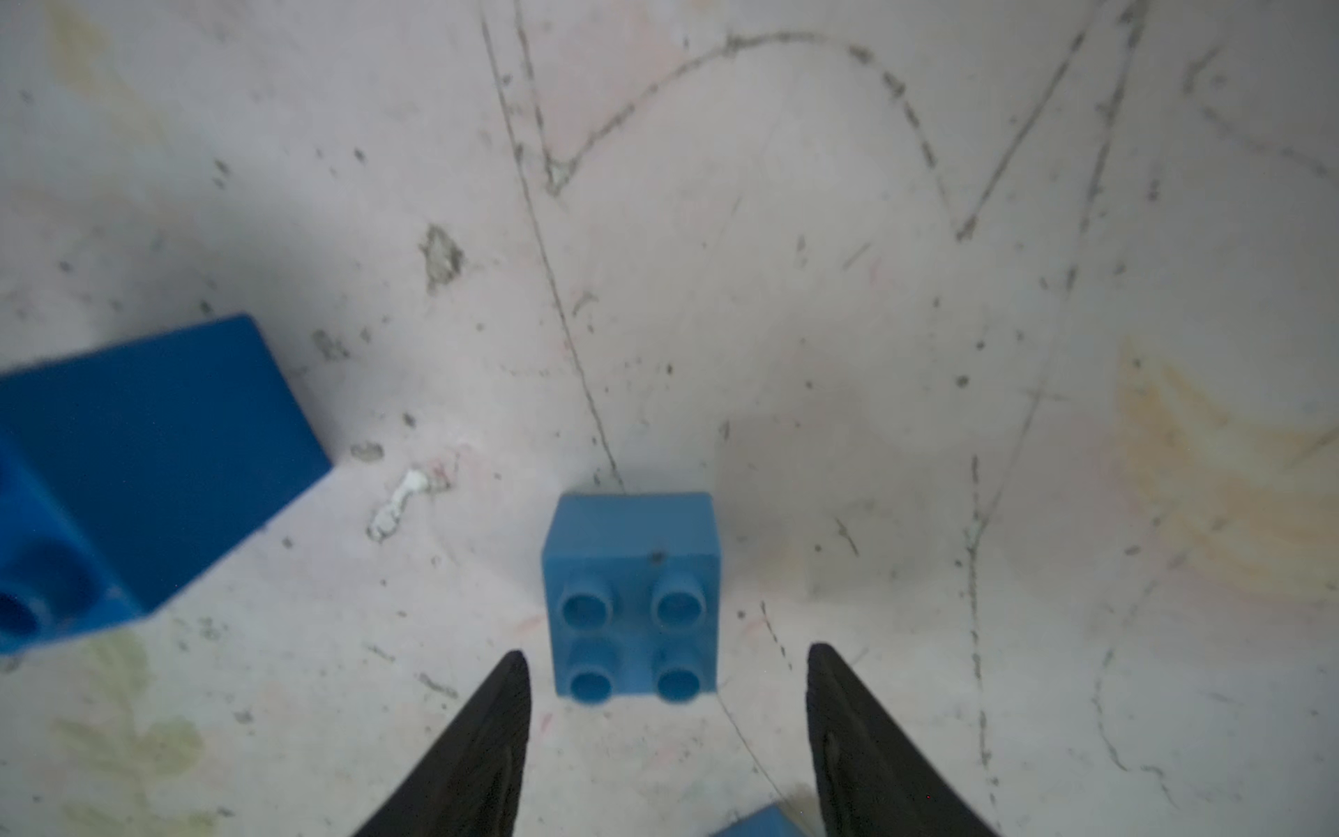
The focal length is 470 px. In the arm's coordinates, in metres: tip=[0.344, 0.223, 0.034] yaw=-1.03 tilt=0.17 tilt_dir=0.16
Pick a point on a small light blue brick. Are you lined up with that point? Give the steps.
Small light blue brick: at (632, 579)
Spot straight below the gripper: (666, 678)
Error right in the image ≈ -0.007 m
Error up in the image ≈ 0.026 m
Image right, in the arm's axes = (cos(yaw), sin(yaw)) = (cos(-1.03), sin(-1.03)) = (0.515, -0.857)
Image up, in the arm's axes = (-sin(yaw), cos(yaw)) = (0.857, 0.515)
Move = error right × image right + error up × image up = -0.007 × (0.515, -0.857) + 0.026 × (0.857, 0.515) = (0.019, 0.019) m
New position = tip + move = (0.344, 0.223) + (0.019, 0.019) = (0.363, 0.242) m
Length of the move = √(0.019² + 0.019²) = 0.027 m
Lined up (within 0.02 m)? 0.027 ≥ 0.02, so no
